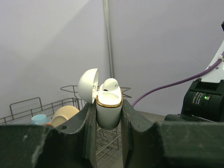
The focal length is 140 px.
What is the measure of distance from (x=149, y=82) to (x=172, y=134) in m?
0.881

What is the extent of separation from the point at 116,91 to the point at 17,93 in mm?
662

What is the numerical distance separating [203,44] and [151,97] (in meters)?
0.405

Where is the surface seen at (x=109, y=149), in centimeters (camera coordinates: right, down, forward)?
(-0.9, 26.2, 55.7)

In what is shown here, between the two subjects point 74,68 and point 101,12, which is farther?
point 101,12

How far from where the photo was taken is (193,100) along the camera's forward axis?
0.269m

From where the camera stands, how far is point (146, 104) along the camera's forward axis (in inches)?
36.35

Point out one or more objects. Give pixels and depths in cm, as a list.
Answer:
- white charging case (109,108): 10.9 cm

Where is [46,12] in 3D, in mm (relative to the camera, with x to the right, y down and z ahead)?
(-337, -372, 699)

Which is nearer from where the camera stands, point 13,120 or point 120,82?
point 13,120

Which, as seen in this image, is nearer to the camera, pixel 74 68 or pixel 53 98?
pixel 53 98

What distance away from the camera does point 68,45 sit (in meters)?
0.802

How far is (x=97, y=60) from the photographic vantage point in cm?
97.4

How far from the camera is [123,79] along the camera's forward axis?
101.7cm

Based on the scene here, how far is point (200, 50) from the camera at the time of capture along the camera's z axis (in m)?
0.680

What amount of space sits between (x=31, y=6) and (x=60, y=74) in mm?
348

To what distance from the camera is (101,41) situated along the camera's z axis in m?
0.995

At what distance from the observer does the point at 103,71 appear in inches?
40.32
